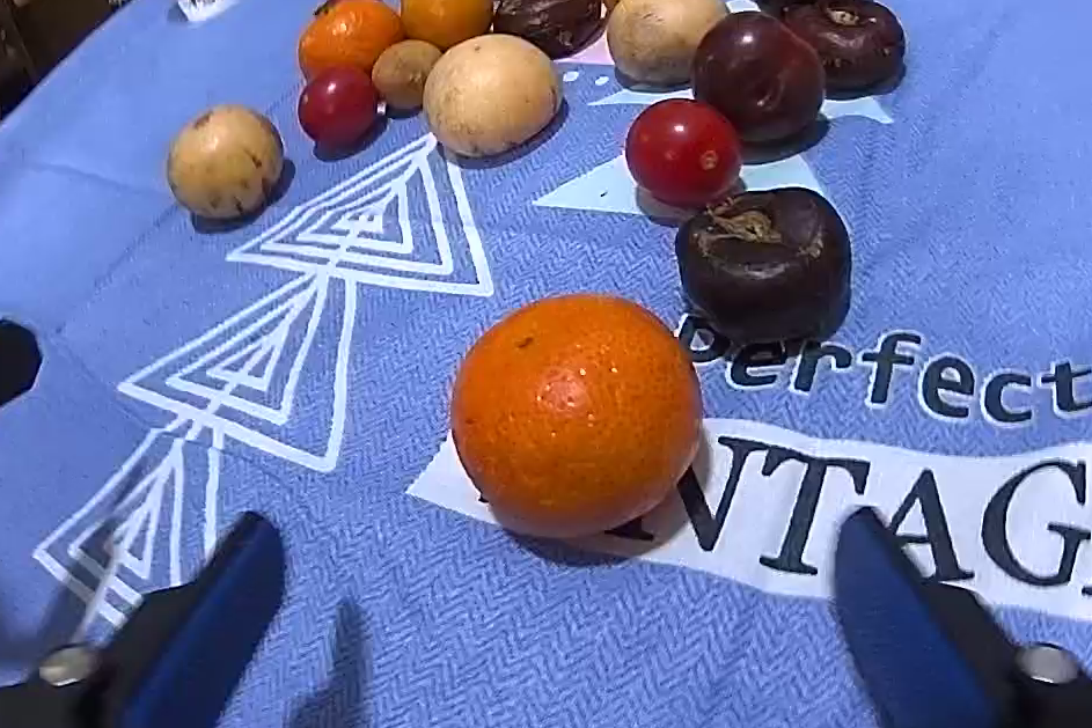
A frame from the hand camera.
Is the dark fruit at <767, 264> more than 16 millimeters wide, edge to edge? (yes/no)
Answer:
yes
